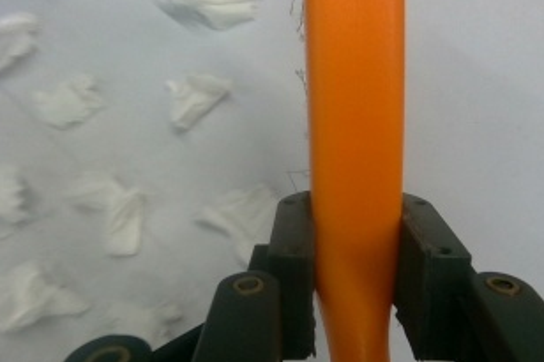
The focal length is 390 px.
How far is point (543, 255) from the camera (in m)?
0.203
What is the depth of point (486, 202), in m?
0.211
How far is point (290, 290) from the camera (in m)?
0.077
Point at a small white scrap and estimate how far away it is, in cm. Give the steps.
Location: (30, 297)
Endpoints: (25, 263), (40, 319)
Size in pixels = sqrt((40 - 25)^2 + (319 - 263)^2) = 58 px
Actual size ≈ 2.8 cm
Depth = focal length * actual size / size in pixels = 390 * 2.8 / 58 = 18.8 cm
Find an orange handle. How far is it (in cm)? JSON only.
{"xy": [352, 18], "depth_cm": 7.9}
